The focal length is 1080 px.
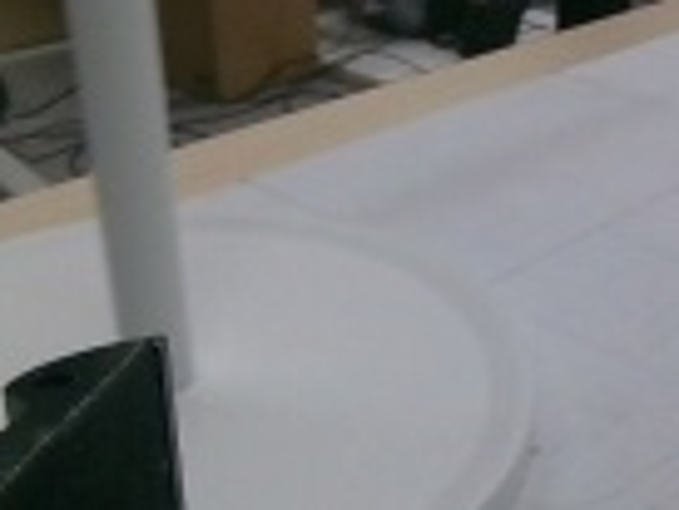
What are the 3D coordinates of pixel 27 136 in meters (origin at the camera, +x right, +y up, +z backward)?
(-0.593, 0.225, -2.243)

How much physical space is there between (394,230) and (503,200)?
0.052m

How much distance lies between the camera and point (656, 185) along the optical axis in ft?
1.455

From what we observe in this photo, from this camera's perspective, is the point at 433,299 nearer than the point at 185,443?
No

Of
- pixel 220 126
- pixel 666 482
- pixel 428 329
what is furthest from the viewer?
pixel 220 126

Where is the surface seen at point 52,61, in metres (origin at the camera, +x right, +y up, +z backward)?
(-0.642, 0.437, -2.651)

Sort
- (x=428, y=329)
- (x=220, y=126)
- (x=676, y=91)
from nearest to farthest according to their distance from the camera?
(x=428, y=329) → (x=676, y=91) → (x=220, y=126)

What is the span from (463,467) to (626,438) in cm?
5.5

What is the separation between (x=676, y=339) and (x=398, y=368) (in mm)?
95

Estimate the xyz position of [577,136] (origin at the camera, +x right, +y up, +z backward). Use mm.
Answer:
(111, 55, -494)

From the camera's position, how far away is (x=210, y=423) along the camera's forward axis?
286 mm

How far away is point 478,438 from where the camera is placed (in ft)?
0.908

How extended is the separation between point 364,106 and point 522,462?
0.312 m

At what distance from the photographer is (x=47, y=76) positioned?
2555mm

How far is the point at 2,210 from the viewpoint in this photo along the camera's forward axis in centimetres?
45.5

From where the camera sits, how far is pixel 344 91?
2.435m

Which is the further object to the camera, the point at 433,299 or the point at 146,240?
the point at 433,299

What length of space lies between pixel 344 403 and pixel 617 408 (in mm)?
79

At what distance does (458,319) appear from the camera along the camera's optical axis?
33.2 cm

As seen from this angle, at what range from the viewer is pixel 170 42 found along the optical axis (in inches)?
97.52

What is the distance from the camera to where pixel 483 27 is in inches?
99.59

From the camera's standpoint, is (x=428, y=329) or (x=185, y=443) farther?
(x=428, y=329)

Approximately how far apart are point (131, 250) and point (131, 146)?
28mm
